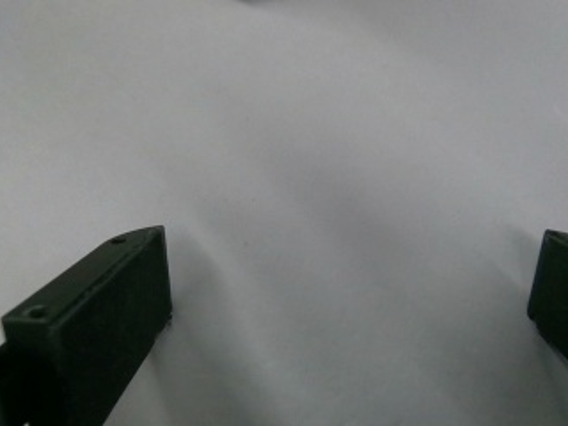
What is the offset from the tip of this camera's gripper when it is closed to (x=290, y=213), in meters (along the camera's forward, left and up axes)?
(-0.002, 0.015, 0.008)

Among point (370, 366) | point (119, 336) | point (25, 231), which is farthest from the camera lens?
point (25, 231)

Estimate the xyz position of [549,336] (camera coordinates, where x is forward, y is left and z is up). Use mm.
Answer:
(76, -55, -26)

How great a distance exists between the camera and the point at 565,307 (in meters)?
0.072

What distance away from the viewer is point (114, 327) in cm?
6.7

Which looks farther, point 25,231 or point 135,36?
point 135,36

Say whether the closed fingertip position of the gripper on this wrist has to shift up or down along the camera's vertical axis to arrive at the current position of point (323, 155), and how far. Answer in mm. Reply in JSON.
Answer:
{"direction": "up", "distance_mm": 26}

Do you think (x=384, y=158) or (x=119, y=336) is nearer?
(x=119, y=336)

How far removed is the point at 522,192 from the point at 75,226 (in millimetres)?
127

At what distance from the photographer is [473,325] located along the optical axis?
0.092 metres

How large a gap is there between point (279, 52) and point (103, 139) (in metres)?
0.066

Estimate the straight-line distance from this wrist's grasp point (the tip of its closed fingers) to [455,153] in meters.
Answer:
0.045

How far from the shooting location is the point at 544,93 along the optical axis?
0.122 metres

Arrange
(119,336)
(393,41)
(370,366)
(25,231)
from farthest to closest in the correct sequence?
(393,41) → (25,231) → (370,366) → (119,336)

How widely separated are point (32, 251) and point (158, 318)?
51 millimetres

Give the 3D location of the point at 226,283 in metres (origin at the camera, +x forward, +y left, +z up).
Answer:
(0.102, 0.015, -0.018)

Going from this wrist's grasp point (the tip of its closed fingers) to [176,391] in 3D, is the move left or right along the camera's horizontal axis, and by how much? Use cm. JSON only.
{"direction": "left", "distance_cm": 4.1}

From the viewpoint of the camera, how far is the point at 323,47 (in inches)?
5.38

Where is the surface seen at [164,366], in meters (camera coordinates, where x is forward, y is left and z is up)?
(0.088, 0.027, -0.034)

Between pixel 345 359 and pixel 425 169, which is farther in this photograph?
pixel 425 169

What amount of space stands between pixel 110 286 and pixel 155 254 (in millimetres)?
15

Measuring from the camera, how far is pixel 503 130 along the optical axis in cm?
11.7

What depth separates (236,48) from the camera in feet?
0.455

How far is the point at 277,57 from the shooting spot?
13.6cm

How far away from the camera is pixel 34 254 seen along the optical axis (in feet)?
0.350

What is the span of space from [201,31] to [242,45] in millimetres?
17
